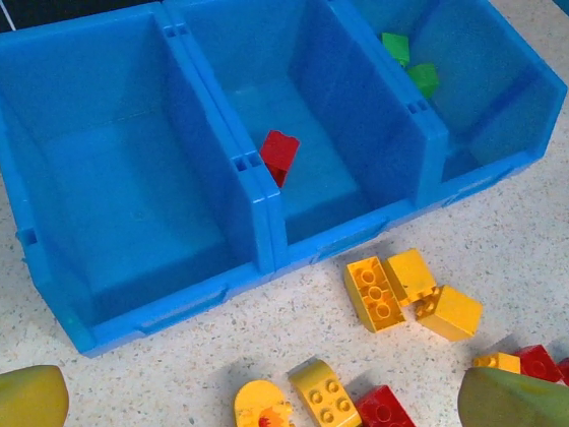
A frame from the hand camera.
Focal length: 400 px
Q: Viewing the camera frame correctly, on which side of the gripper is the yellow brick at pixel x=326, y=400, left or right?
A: right
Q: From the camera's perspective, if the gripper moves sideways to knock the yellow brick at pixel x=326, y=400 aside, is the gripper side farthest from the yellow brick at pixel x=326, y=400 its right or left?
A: left
